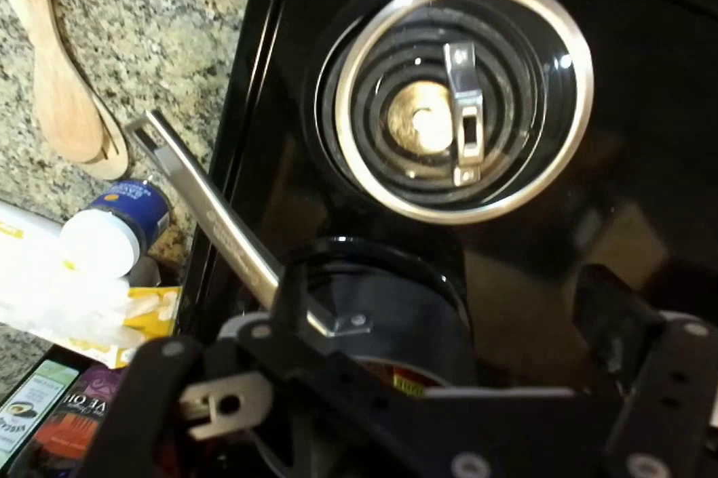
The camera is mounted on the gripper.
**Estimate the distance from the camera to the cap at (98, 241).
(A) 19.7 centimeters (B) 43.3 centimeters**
B

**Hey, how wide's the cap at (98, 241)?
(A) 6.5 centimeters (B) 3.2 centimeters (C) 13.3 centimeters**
A

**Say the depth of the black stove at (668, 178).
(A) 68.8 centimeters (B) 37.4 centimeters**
B

